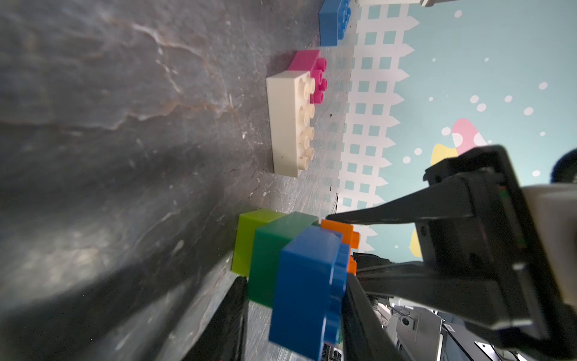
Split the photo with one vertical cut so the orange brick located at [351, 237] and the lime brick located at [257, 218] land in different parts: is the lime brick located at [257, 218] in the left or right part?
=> left
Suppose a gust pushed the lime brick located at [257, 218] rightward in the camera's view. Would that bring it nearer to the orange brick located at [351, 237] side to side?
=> yes
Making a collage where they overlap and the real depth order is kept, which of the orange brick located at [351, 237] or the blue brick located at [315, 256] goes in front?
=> the blue brick
